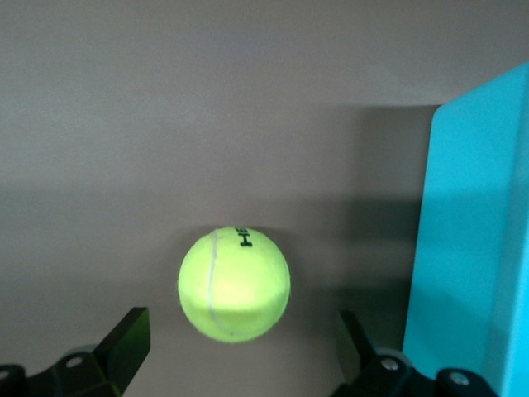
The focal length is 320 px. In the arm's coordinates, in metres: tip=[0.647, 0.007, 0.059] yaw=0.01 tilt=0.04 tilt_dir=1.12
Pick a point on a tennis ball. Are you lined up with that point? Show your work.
Tennis ball: at (234, 277)
Going straight down, the gripper lands at: (245, 316)
Gap right in the picture ≈ -0.006 m
Gap up in the picture ≈ 0.021 m
Picture right, in the arm's axes = (cos(yaw), sin(yaw)) = (cos(0.01), sin(0.01)) = (1.000, 0.010)
Picture up, in the arm's axes = (-sin(yaw), cos(yaw)) = (-0.010, 1.000)
Move = gap right × picture right + gap up × picture up = -0.006 × (1.000, 0.010) + 0.021 × (-0.010, 1.000) = (-0.006, 0.021) m
Goal = tip + move = (0.647, 0.007) + (-0.006, 0.021) = (0.641, 0.028) m
Distance to move = √((-0.006)² + 0.021²) = 0.022 m
Lined up (within 0.02 m)? 0.022 ≥ 0.02, so no
